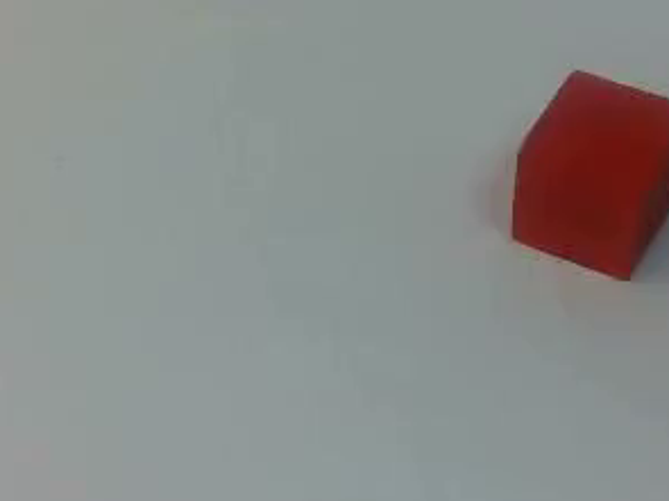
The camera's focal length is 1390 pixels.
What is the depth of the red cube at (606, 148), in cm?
51.6
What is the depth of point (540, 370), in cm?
49.6
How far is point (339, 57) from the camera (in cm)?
61.5
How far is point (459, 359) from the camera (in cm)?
50.1
